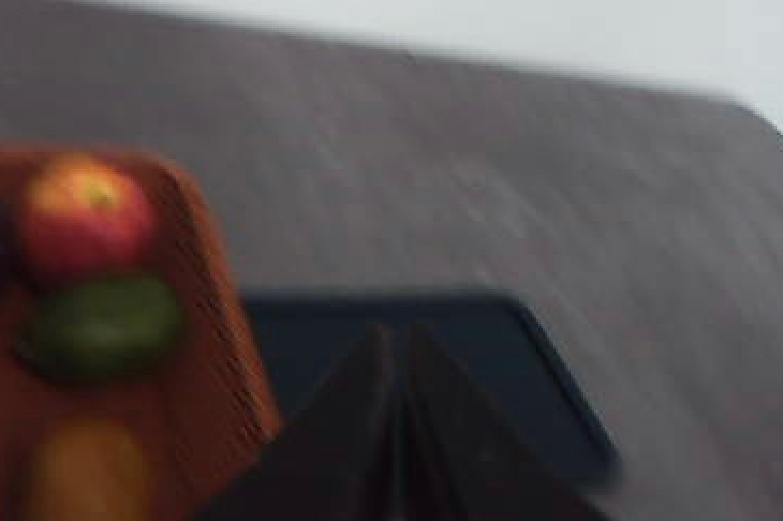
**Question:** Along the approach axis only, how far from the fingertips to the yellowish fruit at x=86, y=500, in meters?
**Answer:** 0.224 meters

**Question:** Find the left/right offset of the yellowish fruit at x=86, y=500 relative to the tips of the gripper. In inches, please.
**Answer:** Left by 5.2 inches

